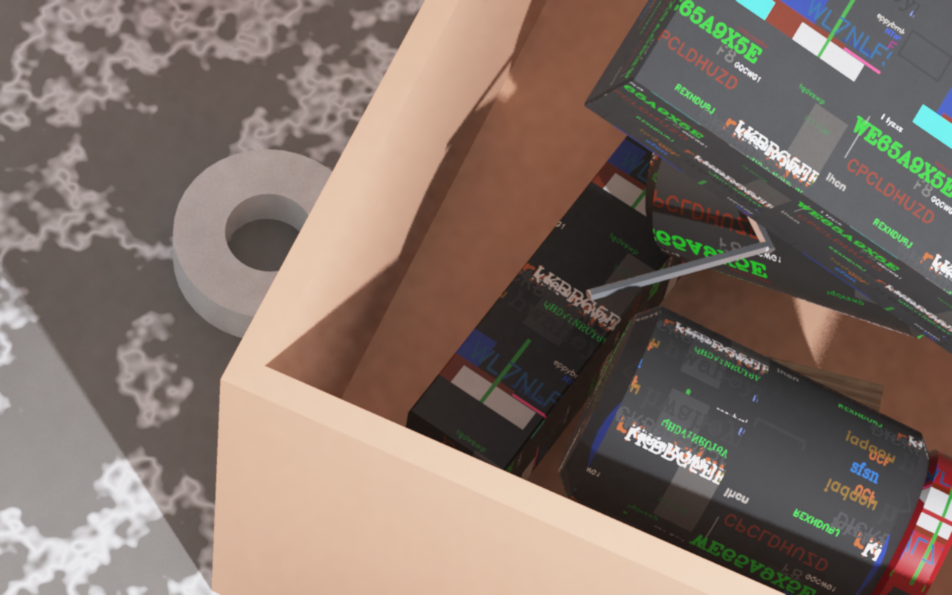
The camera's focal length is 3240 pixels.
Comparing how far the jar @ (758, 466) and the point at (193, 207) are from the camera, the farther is the point at (193, 207).
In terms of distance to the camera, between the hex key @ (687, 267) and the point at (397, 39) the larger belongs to the point at (397, 39).
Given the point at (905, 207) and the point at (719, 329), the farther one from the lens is the point at (719, 329).
